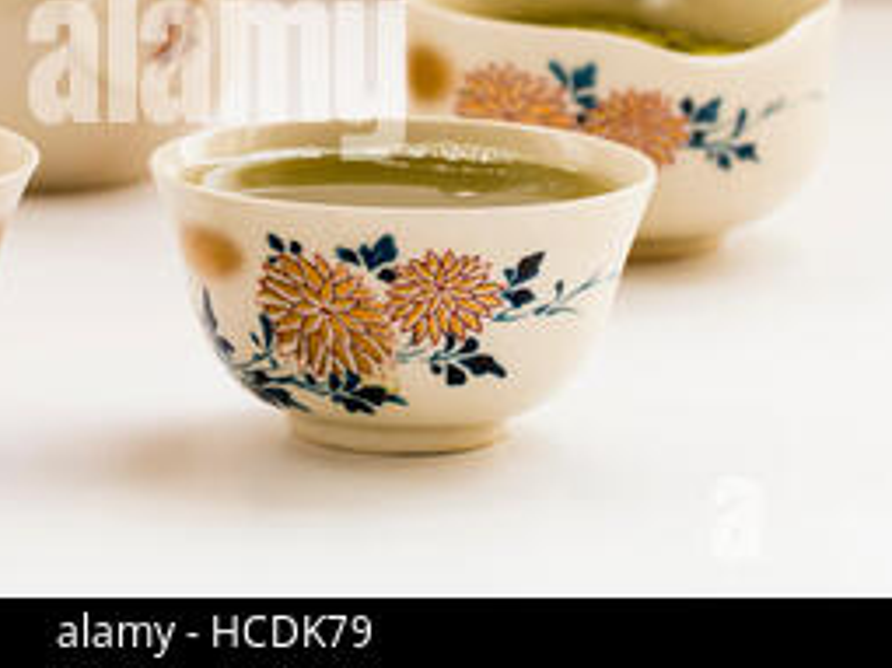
Q: Measure the width of the ceramic tea cup at x=404, y=285 from the image. [m] Digits only.
A: 0.074
Q: I'd like the distance from the camera to the ceramic tea cup at x=404, y=285. [m] Digits only.
A: 0.794
Q: Longest visible extent of the cup rim at x=452, y=124? [m] Digits only.
A: 0.091
Q: What distance is the cup rim at x=452, y=124 from the camera at? [m] Digits only.
A: 0.849
